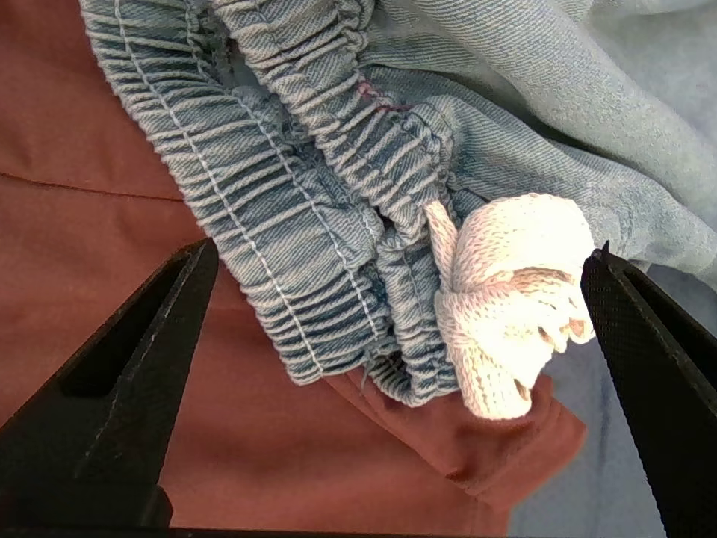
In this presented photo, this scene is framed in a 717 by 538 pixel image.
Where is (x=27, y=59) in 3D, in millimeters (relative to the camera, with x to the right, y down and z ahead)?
(-105, -66, 154)

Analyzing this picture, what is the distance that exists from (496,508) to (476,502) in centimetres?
1.1

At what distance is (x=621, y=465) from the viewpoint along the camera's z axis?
31.9cm

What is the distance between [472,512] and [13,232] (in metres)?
0.248

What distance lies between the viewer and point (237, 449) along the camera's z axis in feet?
0.698

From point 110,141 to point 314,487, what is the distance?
0.562 feet

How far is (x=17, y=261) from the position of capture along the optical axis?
161mm

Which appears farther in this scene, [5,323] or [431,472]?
[431,472]

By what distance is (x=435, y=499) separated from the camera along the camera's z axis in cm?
25.2

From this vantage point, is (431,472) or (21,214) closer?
(21,214)

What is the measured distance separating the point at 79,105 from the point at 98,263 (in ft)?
0.175

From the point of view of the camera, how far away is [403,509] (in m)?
0.246

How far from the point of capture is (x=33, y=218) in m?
0.160

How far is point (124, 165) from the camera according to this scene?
6.66 inches

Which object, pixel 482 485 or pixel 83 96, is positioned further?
pixel 482 485

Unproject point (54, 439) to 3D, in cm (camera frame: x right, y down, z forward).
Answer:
(-4.2, 2.4, 6.6)

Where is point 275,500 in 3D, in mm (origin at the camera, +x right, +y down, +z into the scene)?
(-38, 105, 219)

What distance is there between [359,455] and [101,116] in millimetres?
183

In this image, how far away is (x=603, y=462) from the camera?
0.314m

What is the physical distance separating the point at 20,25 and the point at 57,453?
0.151 metres

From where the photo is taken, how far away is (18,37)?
0.154 meters
